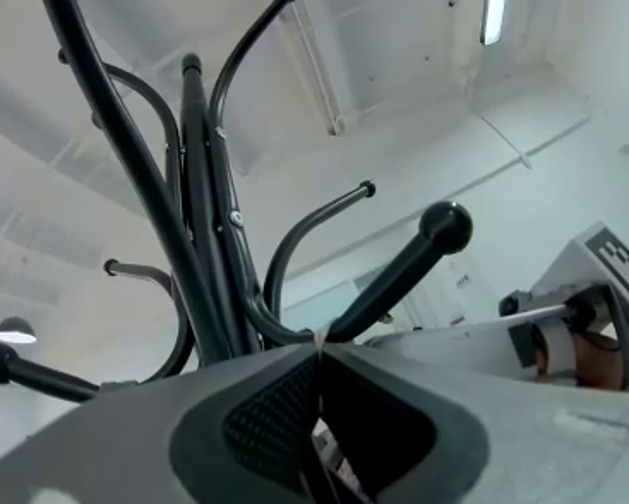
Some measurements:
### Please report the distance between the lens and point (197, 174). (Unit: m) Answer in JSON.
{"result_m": 0.17}

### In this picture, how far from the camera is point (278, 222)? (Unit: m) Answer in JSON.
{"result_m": 2.65}

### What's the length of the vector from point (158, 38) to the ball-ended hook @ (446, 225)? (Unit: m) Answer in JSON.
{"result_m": 2.33}

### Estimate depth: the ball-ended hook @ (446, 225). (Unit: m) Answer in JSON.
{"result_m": 0.10}

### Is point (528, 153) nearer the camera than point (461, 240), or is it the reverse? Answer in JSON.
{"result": "point (461, 240)"}

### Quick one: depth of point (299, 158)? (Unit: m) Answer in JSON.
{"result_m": 2.80}

